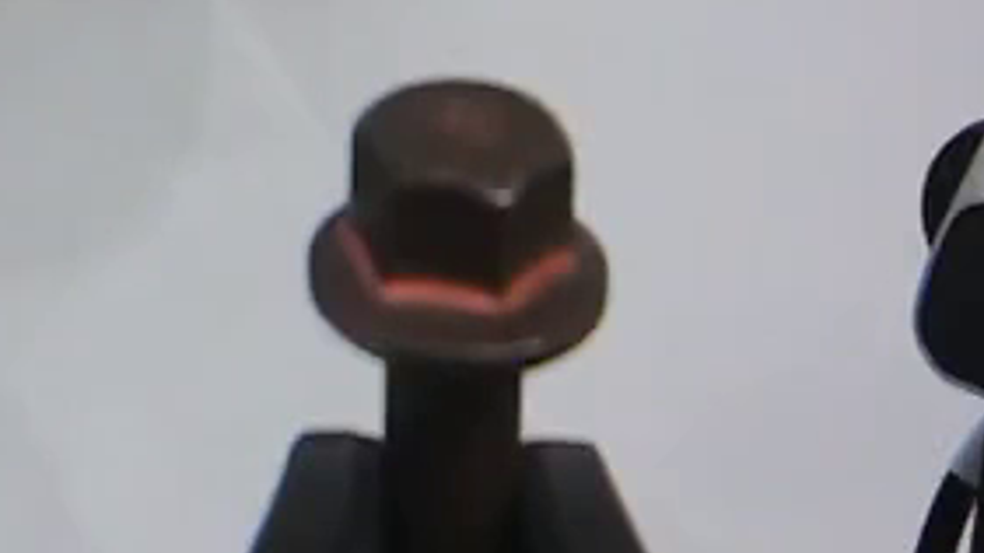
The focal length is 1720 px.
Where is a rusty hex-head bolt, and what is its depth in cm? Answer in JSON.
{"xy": [463, 257], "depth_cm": 9.7}
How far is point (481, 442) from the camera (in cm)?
9.9
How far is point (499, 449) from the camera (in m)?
0.099
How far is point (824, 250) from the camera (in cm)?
51.1
